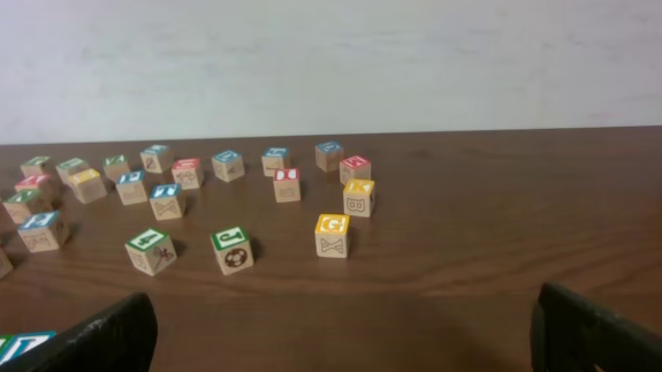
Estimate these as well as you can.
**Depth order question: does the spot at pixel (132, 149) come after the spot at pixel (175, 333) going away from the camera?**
Yep.

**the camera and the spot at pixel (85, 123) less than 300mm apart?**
Nope.

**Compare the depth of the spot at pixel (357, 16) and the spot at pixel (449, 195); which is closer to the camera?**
The spot at pixel (449, 195).

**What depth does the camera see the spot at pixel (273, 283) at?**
About 338mm.

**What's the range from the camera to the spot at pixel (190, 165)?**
About 487mm.

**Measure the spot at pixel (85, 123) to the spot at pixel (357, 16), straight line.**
About 490mm.

